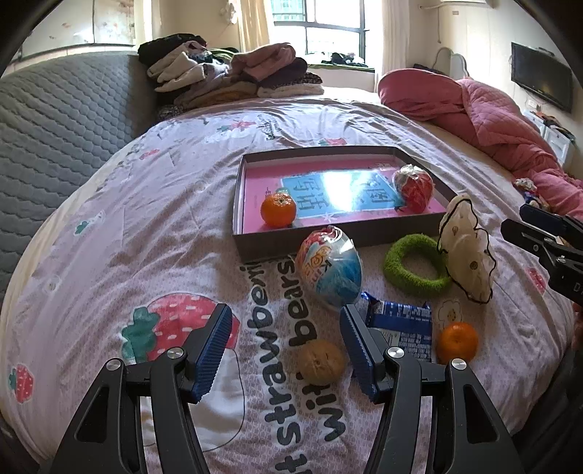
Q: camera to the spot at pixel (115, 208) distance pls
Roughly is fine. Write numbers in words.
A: Thirteen inches
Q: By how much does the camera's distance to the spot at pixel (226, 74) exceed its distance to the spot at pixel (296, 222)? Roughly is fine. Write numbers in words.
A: Twenty-nine inches
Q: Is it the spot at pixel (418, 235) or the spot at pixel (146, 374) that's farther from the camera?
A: The spot at pixel (418, 235)
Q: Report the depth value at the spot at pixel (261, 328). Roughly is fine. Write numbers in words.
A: Seven inches
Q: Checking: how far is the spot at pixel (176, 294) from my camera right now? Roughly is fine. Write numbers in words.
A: Eight inches
